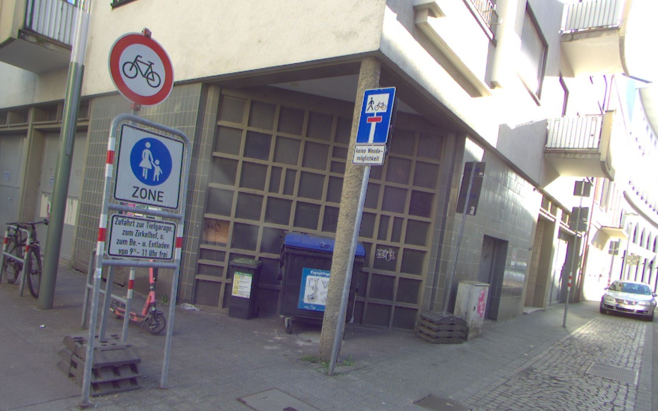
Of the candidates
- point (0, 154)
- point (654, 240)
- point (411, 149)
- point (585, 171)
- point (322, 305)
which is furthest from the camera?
point (654, 240)

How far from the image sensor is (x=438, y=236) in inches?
313

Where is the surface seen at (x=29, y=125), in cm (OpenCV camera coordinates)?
(-809, -207, 1187)

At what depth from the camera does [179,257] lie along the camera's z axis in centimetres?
378

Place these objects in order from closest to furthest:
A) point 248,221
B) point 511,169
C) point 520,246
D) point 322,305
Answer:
point 322,305 → point 248,221 → point 511,169 → point 520,246

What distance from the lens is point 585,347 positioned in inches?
368

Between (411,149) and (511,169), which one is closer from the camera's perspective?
(411,149)

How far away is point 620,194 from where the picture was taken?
33410 millimetres

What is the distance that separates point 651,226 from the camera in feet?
161

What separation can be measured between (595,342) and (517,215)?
3317 millimetres

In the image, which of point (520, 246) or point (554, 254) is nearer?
point (520, 246)

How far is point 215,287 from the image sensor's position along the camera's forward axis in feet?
24.2

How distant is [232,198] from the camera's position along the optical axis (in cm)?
752

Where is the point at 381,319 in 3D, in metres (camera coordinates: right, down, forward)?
(0.93, 1.96, 7.82)

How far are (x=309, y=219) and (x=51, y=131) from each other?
833 centimetres

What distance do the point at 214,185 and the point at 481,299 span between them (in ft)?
17.1

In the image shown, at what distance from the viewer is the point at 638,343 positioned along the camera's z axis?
10950mm

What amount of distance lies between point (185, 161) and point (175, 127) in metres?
4.17

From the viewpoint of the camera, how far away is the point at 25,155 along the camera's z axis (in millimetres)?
11778

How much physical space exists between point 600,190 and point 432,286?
65.3 feet

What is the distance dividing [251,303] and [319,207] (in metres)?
1.94

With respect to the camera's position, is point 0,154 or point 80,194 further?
point 0,154

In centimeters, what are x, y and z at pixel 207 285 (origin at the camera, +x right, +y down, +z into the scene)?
(-206, 130, 739)
